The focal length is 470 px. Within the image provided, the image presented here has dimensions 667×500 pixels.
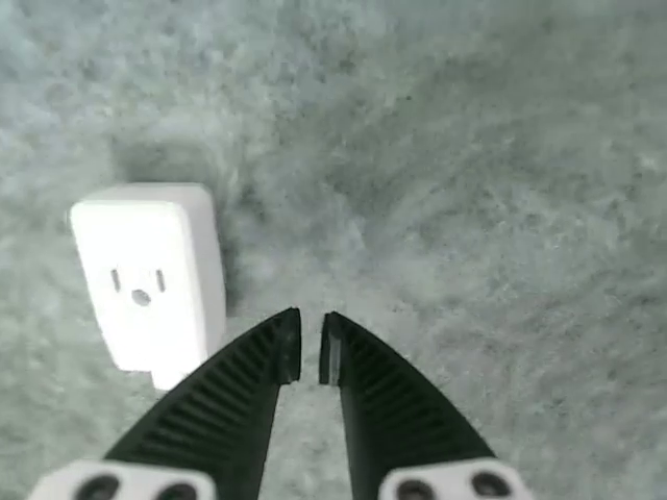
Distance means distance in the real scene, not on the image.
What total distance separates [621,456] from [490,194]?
0.119 m

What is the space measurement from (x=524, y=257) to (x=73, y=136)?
127 mm

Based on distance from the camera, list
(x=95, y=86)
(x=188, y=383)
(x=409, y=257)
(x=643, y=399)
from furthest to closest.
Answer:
(x=643, y=399), (x=409, y=257), (x=95, y=86), (x=188, y=383)

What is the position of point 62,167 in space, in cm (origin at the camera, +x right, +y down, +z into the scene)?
(-7.5, -2.2, 12.6)

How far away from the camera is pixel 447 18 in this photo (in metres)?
0.108

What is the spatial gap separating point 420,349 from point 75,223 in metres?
0.105

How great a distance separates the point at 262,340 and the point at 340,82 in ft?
0.213

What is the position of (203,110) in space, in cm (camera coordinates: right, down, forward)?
(-3.5, -3.5, 11.8)

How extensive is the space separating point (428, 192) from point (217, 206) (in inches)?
2.29

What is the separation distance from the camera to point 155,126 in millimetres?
120

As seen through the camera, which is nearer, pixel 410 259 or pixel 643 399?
pixel 410 259

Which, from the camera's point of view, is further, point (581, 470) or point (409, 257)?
point (581, 470)

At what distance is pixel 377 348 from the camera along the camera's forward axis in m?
0.112

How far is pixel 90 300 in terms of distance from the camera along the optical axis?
5.71 inches

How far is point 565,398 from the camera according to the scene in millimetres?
160

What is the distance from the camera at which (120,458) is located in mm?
77

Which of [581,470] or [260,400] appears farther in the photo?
[581,470]

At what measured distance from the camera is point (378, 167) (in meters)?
0.124

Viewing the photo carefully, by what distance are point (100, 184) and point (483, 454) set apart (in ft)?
0.375

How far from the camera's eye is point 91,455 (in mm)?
176

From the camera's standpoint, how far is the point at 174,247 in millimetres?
117

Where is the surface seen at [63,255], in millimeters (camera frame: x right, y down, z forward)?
(-82, 2, 138)

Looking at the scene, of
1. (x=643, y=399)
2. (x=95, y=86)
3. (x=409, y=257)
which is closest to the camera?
(x=95, y=86)
